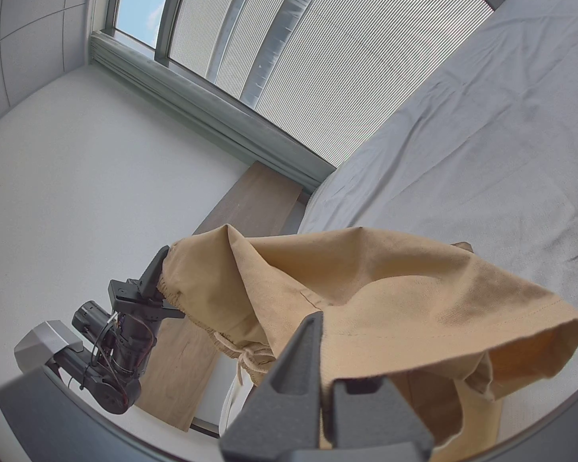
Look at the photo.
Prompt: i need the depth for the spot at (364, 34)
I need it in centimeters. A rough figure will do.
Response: approx. 71 centimeters

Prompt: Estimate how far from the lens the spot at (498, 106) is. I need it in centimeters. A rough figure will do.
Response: approx. 22 centimeters

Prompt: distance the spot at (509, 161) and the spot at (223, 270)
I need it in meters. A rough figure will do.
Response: approx. 0.41 meters

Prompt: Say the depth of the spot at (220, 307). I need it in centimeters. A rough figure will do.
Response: approx. 21 centimeters

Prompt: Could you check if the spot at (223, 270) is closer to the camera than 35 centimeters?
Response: yes

